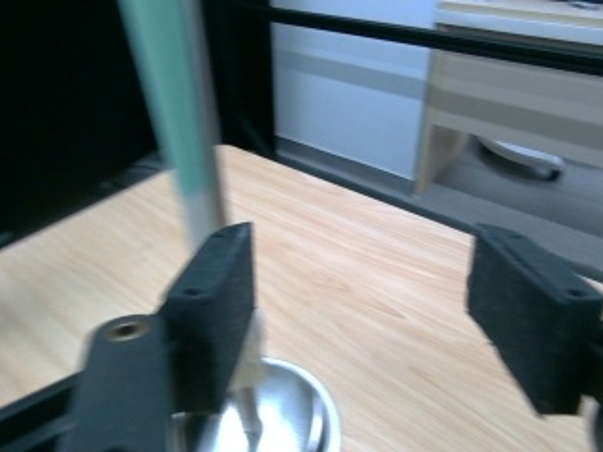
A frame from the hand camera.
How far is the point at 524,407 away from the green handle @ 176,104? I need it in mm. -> 393
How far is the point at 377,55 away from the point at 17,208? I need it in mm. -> 1315
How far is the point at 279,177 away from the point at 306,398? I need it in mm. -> 409
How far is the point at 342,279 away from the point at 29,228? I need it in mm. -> 1282
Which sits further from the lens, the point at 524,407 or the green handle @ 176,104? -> point at 524,407
